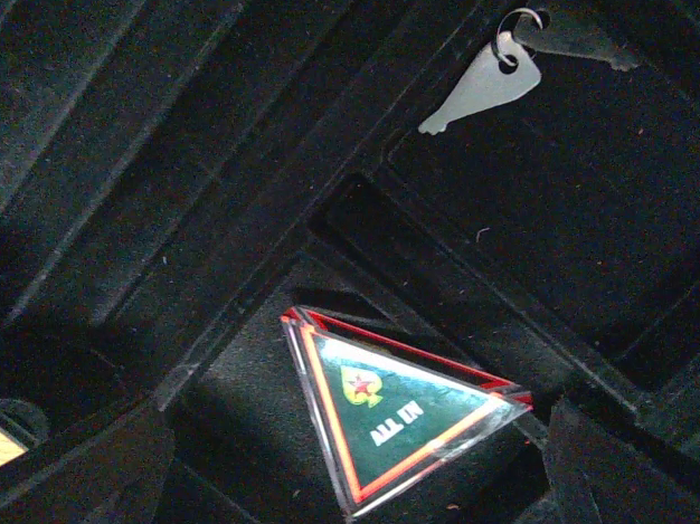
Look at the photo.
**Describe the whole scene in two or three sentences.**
A black, ridged surface with recessed sections fills most of the view. A three-sided clear piece with a green face, an orange border and the words "ALL IN" lies near the bottom, while flat metal keys on a ring lie near the top right. Dark gripper fingers reach in from the lower edge.

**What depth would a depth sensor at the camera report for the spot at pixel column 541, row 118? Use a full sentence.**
The camera sees the spot at pixel column 541, row 118 at a depth of 12.1 cm.

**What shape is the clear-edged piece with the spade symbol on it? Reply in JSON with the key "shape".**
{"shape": "triangle"}

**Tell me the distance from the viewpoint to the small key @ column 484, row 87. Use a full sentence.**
Measured from the camera, the small key @ column 484, row 87 is 12.0 cm away.

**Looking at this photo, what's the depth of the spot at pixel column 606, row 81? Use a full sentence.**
By my estimate, the spot at pixel column 606, row 81 is 11.9 cm from the camera.

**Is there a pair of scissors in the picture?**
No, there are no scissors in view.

